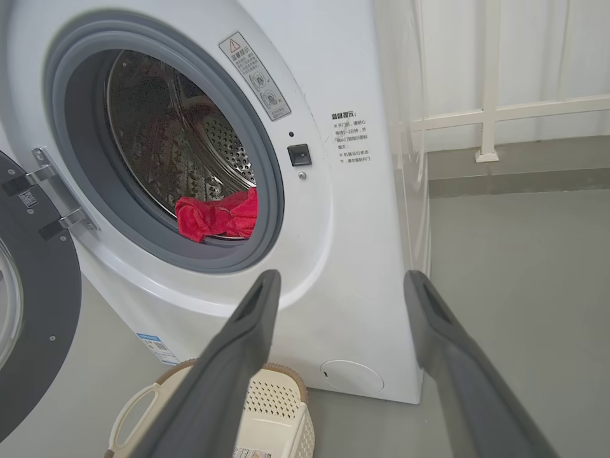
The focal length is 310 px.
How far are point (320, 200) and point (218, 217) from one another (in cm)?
25.1

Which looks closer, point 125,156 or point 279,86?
point 279,86

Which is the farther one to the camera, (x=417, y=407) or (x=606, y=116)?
(x=606, y=116)

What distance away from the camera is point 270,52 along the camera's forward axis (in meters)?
0.26

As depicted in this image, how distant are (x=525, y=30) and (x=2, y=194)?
1116mm

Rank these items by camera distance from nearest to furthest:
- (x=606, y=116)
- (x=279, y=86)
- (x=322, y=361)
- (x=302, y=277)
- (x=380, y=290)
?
(x=279, y=86) → (x=380, y=290) → (x=302, y=277) → (x=322, y=361) → (x=606, y=116)

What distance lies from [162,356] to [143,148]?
0.43 metres

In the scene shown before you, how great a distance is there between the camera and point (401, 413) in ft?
1.59

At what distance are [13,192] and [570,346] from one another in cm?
85.9

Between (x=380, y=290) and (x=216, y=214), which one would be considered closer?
(x=380, y=290)

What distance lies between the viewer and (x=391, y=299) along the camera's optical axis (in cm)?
35.1

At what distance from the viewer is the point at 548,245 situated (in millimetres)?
692

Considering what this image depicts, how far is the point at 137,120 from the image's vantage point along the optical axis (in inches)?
20.04

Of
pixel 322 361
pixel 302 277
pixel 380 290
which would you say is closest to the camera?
pixel 380 290

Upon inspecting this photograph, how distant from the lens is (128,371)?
2.433ft

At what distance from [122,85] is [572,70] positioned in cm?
105.4

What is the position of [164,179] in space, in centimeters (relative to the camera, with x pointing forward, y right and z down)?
(54.8, -23.7, -8.5)

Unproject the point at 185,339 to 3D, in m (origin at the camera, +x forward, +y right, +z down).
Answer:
(0.593, -0.220, 0.203)

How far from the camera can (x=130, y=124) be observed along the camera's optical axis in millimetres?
490

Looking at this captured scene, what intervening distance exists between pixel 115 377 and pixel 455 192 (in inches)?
40.34

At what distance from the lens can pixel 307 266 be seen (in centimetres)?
38.9

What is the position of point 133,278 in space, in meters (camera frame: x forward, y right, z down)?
(0.529, -0.278, 0.081)

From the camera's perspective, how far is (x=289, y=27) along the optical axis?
0.23 meters
